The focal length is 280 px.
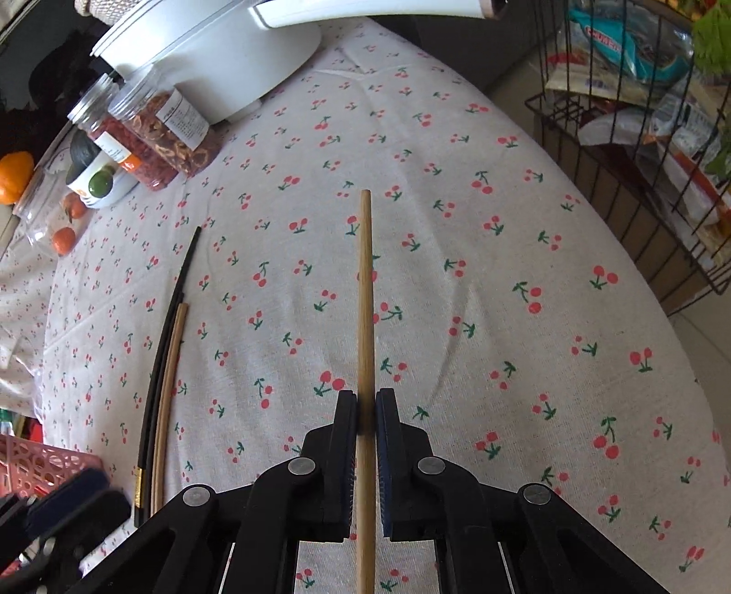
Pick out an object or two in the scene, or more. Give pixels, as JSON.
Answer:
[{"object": "single wooden chopstick", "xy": [364, 293]}, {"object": "wire rack", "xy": [640, 137]}]

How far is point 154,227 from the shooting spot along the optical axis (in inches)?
11.23

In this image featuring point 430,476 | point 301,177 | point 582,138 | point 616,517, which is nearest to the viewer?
point 430,476

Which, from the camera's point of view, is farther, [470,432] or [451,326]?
[451,326]

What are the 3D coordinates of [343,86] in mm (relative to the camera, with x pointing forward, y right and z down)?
(268, -21, -208)

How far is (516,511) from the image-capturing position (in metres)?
0.06

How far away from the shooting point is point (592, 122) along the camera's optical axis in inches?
9.74

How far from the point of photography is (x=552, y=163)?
0.571 ft

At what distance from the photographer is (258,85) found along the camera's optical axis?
0.27m

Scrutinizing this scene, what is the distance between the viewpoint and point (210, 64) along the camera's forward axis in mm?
227

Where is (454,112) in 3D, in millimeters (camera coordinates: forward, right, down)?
(214, 65, -144)

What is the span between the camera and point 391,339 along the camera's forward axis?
0.554 feet

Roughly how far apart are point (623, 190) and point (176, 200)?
0.46 meters

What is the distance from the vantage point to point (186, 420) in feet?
0.63

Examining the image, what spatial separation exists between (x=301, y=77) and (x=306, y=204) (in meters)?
0.20

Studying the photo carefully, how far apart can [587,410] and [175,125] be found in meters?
0.37

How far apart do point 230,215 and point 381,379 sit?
18.1 centimetres

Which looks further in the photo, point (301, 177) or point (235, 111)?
point (235, 111)
